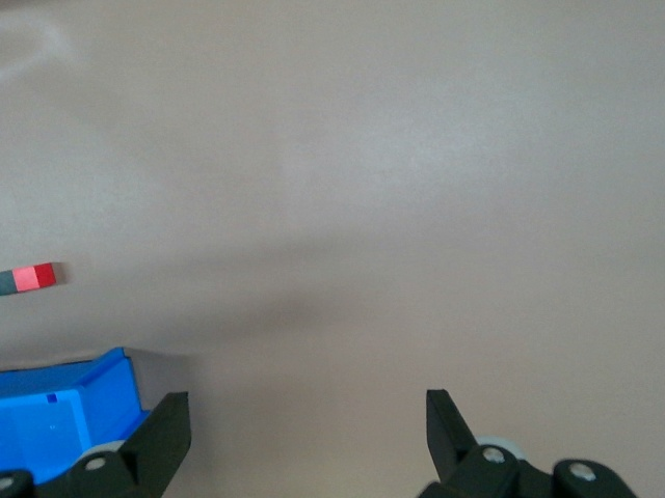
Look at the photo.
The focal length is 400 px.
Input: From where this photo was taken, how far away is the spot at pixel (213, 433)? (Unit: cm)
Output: ~67.2 centimetres
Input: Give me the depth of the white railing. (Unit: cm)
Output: no white railing visible
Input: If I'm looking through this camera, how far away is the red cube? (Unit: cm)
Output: ~62.2 centimetres
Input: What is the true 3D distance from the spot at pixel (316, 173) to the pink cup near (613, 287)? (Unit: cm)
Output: not in this picture
